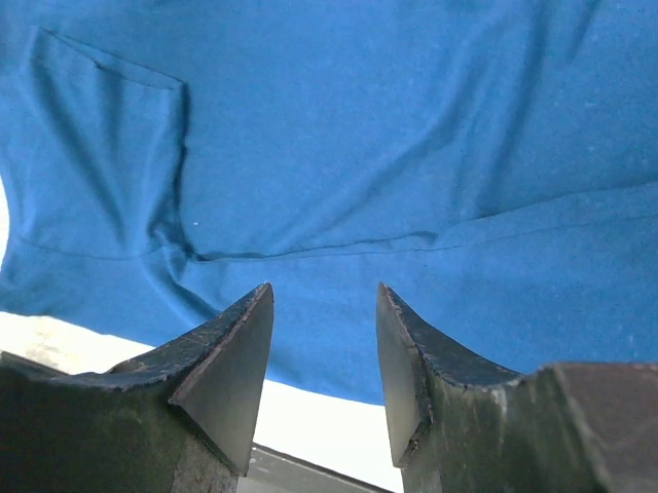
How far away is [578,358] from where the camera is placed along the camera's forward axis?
0.235 m

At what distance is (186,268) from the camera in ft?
1.049

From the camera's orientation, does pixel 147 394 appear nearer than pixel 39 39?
Yes

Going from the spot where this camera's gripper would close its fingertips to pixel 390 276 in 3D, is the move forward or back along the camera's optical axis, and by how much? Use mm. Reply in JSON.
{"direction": "forward", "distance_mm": 117}

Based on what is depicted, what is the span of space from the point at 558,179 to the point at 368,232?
0.115 m

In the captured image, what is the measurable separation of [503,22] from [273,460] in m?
0.359

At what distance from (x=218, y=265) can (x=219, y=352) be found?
232 millimetres

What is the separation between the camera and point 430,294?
0.260m

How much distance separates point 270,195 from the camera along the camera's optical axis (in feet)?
0.946

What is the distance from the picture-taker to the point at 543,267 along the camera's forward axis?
233 millimetres

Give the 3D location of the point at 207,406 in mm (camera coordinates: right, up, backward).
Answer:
(-25, -31, -77)

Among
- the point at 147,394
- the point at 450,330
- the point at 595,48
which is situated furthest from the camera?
the point at 450,330

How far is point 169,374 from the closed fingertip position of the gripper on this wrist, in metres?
0.085

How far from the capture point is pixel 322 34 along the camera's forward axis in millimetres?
255

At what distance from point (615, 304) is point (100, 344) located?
1.416 feet

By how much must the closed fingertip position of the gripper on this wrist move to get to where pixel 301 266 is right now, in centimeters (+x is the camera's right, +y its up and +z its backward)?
(-2.0, 0.3, -13.8)

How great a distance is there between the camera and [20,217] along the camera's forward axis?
1.305 ft

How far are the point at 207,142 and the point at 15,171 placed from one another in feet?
0.766

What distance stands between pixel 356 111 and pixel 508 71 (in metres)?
0.090

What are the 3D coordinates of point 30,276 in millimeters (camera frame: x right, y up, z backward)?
(-311, -33, -405)

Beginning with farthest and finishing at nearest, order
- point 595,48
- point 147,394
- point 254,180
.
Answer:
1. point 254,180
2. point 595,48
3. point 147,394

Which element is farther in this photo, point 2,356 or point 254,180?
point 2,356

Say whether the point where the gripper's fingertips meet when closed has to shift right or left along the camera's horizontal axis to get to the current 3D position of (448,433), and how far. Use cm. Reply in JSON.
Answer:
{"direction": "right", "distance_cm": 2.0}

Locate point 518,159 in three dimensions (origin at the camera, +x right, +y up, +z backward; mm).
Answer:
(103, 48, -228)

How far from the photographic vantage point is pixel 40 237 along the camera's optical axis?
1.291ft

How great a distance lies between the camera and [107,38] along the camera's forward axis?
31.8 centimetres
